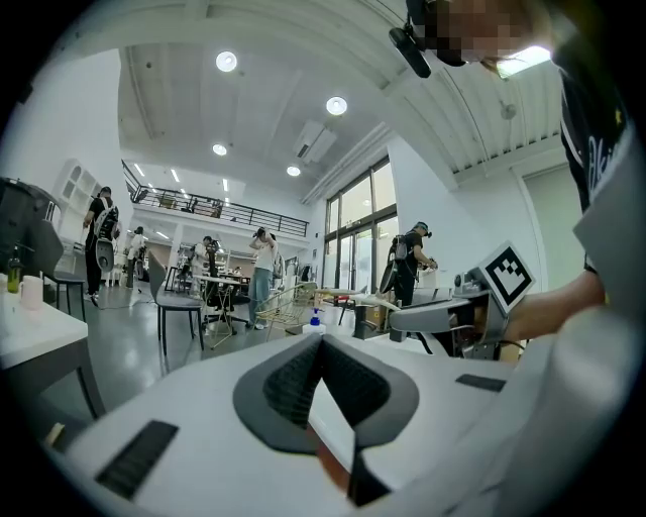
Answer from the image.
From where the picture was taken, the point at (324, 284) is about 5.54 m away.
Measured from the camera, the point at (348, 200) is 5.08 m away.
Relative to the point at (460, 247), the point at (311, 148) is further back by 2.52 m.
The camera depth at the point at (362, 236) is 4.27 m.
The estimated distance from the point at (348, 200) to the point at (414, 317) is 5.38 m.
The depth of the point at (414, 317) is 0.16 m.
